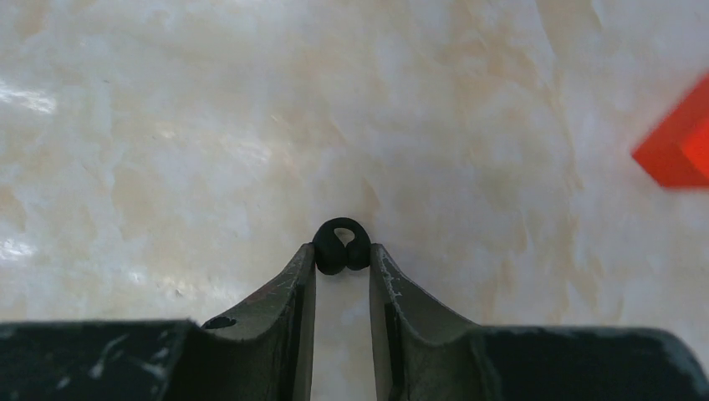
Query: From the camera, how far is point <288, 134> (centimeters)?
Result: 15.4 cm.
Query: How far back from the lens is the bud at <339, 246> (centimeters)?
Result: 15.1 cm.
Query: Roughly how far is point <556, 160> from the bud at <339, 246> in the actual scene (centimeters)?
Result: 10.4 cm.
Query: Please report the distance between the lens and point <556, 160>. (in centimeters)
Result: 16.1 cm.
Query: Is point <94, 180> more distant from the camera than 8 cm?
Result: Yes.
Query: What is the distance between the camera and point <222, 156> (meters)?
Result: 0.153 m.
